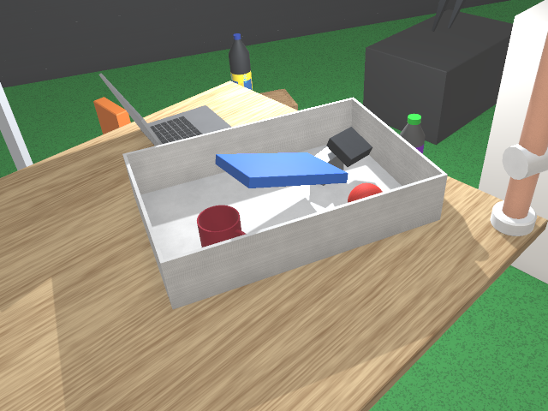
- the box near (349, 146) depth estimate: 1.27 metres.
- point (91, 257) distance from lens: 1.14 metres.
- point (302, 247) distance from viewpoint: 1.05 metres.
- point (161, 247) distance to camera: 1.15 metres.
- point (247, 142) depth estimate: 1.34 metres.
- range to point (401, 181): 1.27 metres.
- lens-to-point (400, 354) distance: 0.90 metres.
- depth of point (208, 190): 1.30 metres.
